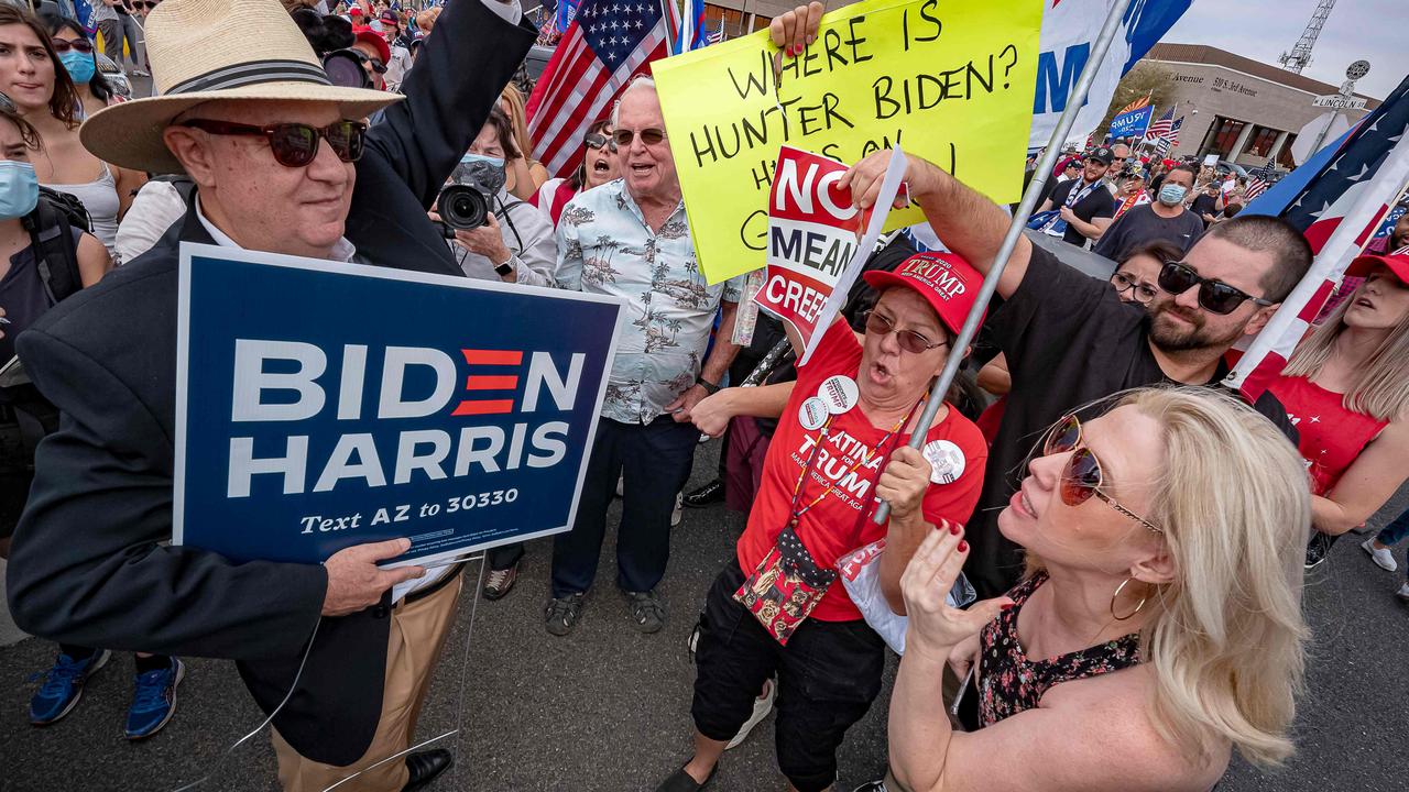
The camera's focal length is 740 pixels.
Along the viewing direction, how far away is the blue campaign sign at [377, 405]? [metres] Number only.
1.02

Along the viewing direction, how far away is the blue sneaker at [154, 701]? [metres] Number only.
1.74

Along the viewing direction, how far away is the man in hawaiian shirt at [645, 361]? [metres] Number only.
1.97

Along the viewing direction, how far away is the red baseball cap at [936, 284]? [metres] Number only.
1.37

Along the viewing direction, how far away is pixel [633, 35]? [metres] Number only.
2.34

